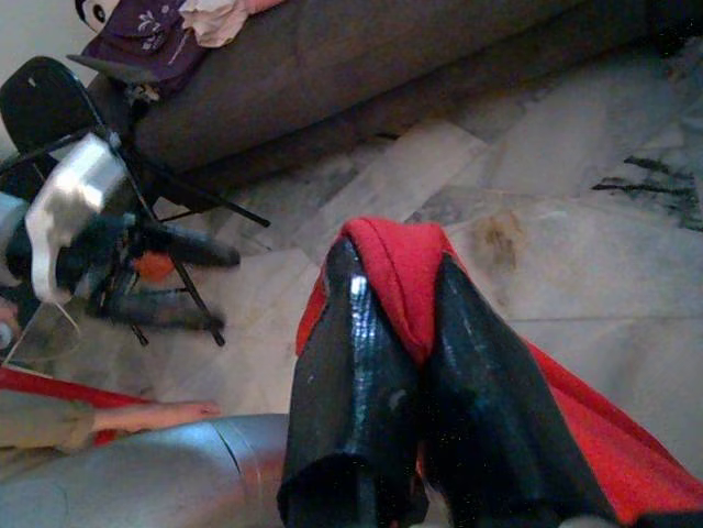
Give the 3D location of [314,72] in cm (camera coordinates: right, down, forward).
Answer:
(-8.5, -42.4, 101.1)

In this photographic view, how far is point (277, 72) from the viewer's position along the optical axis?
1045 millimetres

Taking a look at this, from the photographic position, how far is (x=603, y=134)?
2.959 ft

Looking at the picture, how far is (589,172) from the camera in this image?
883 mm

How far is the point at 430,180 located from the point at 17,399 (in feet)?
3.350

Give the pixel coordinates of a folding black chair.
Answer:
[67, 121]

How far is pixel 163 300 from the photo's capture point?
0.988 ft

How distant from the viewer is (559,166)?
92.1cm

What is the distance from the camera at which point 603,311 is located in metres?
0.743

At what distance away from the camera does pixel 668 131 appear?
2.762ft

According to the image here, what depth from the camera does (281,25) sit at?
1.042 metres

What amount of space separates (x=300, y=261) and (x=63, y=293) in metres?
0.933

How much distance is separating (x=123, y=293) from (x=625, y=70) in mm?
1068

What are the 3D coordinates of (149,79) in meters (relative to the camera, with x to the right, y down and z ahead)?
(-0.550, -0.486, 1.206)

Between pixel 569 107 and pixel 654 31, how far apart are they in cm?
18.9

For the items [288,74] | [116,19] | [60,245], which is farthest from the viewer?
[116,19]

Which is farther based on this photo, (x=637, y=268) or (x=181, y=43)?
(x=181, y=43)

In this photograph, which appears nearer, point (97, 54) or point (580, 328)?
point (580, 328)
